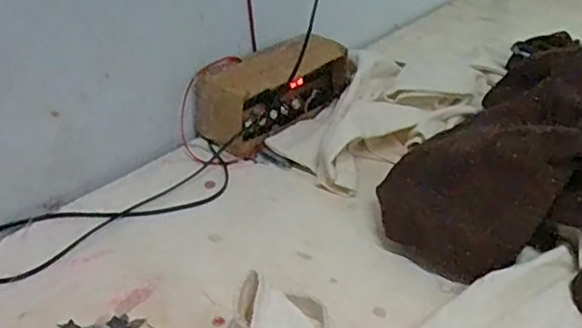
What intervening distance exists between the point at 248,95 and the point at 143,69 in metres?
0.107

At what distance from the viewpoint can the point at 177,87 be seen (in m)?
0.615

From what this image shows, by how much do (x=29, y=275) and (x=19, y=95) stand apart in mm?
147

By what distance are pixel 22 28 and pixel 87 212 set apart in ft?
0.610

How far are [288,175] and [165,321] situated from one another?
21.1 centimetres

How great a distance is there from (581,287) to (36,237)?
445 mm

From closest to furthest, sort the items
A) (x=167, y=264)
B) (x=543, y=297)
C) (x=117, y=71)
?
(x=543, y=297) → (x=167, y=264) → (x=117, y=71)

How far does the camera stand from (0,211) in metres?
0.514

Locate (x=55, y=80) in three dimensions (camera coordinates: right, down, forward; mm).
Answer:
(-202, -71, 500)

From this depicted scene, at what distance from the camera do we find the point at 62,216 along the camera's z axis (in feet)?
1.758

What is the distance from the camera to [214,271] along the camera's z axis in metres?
0.478

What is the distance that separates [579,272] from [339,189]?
0.221 metres

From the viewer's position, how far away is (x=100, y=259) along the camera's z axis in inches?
19.42

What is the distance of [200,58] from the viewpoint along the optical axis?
62.6cm

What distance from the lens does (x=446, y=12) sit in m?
0.996

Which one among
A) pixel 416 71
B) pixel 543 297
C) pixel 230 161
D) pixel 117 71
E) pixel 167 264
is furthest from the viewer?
pixel 416 71

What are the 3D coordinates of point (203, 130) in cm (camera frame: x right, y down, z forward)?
(-9.6, -3.7, 64.1)

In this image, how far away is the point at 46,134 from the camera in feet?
1.710

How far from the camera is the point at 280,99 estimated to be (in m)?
0.650

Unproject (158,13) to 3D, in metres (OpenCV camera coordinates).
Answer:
(-0.128, -0.145, 0.561)

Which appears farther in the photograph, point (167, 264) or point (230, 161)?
point (230, 161)

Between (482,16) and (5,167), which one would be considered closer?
(5,167)

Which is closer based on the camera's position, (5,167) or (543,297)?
(543,297)
